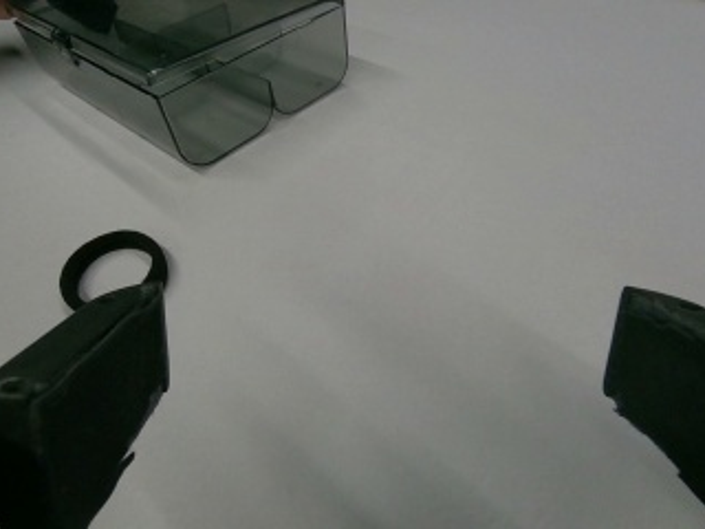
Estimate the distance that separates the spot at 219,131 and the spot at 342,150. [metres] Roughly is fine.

0.06 m.

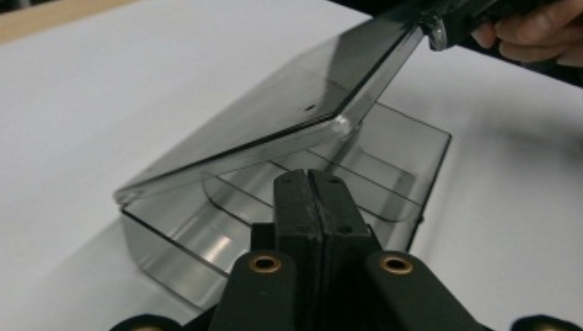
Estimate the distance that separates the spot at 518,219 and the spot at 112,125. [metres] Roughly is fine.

0.31 m.

